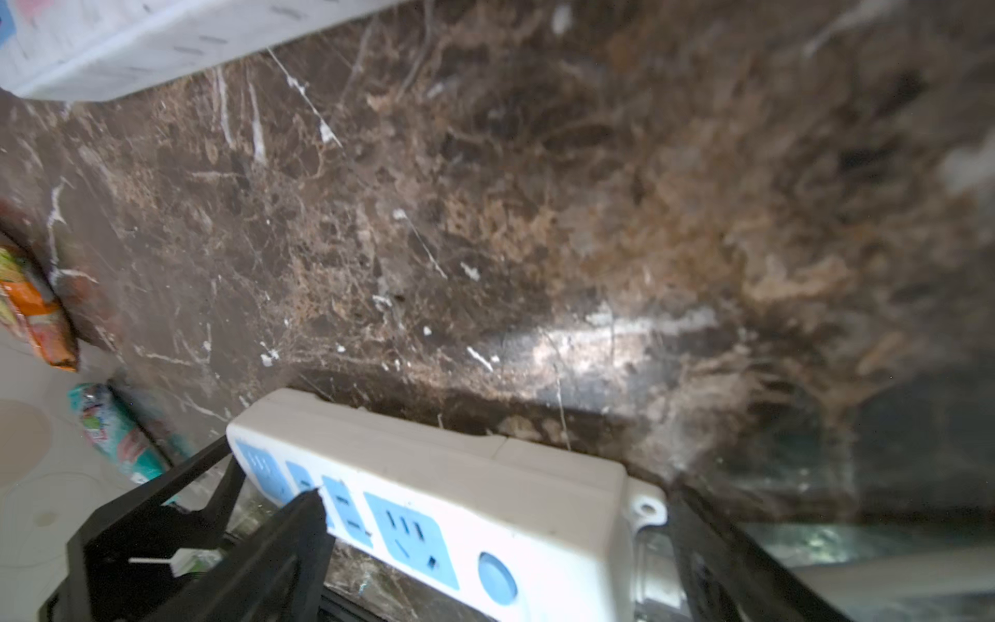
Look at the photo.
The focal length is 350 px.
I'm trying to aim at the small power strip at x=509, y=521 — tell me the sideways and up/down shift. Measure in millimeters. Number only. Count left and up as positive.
(-4, -1)

